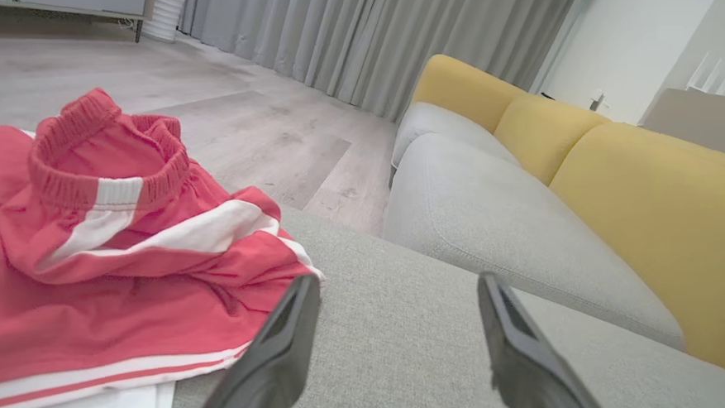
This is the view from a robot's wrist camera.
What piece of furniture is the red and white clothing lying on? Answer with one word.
Sofa
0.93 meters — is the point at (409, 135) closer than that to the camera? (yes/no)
no
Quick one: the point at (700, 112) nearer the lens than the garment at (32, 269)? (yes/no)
no
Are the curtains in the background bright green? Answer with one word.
No
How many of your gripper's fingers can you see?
Two fingers
